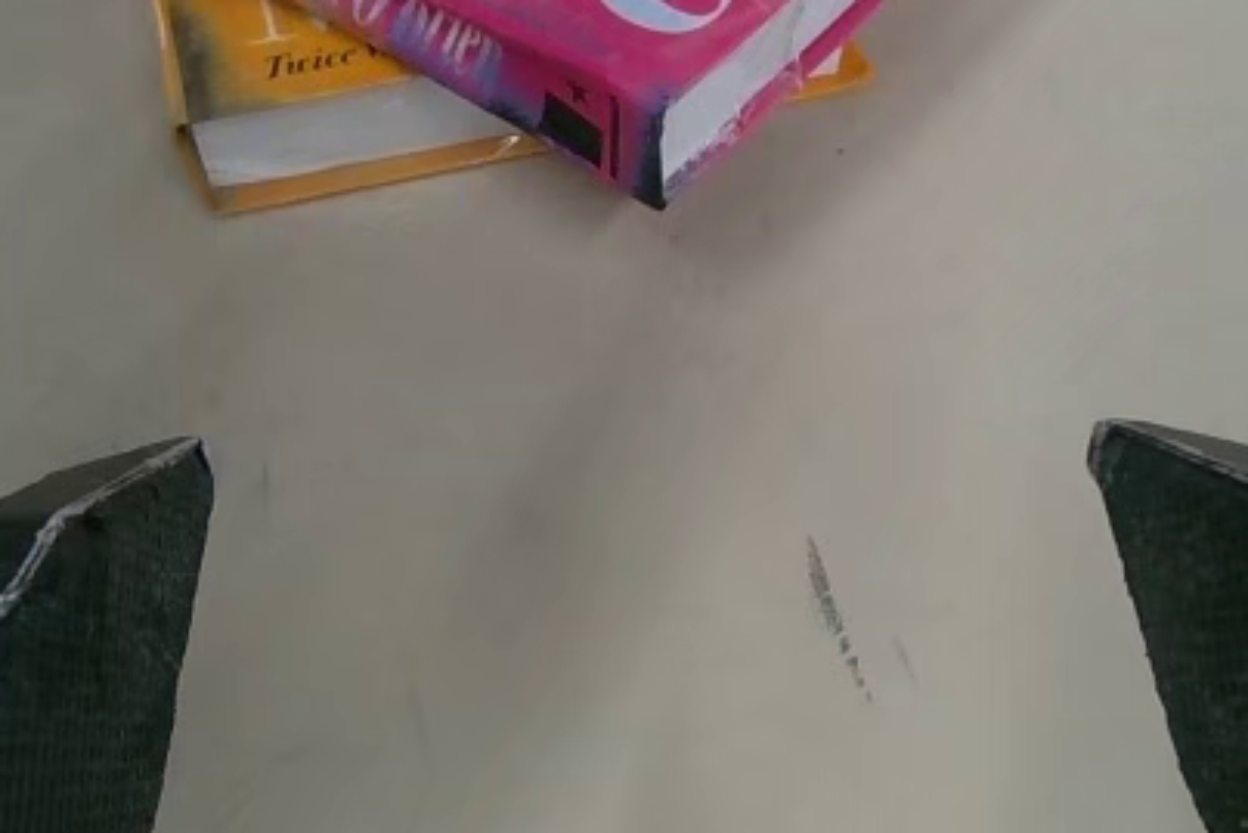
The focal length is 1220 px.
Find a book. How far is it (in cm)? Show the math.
Position in the image: (292, 109)
Opposite edges: (243, 210), (340, 34)
Size in the image = √((340 - 243)² + (210 - 34)²) = 201 px
True size ≈ 4.1 cm
Depth = focal length × true size / size in the image = 1220 × 4.1 / 201 = 24.9 cm
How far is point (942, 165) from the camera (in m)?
0.26
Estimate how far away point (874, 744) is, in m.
0.18
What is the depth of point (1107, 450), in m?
0.10
